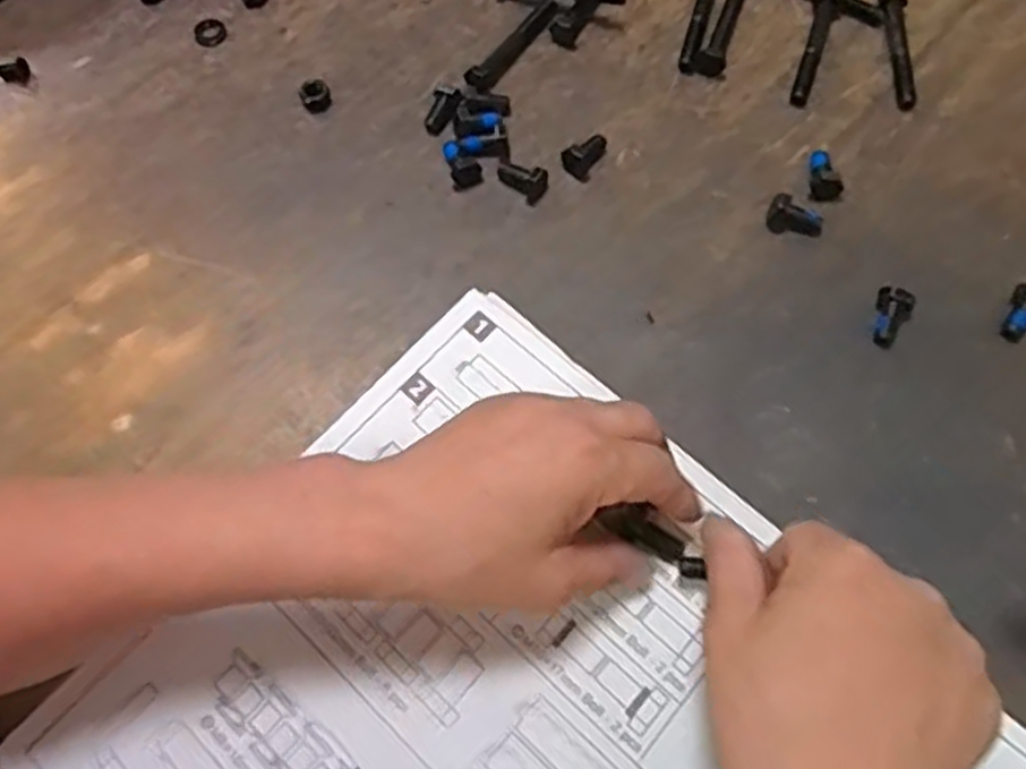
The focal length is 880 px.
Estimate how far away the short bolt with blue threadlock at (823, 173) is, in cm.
46.9
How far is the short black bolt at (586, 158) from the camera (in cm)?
47.9
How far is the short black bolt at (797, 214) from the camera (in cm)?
45.6
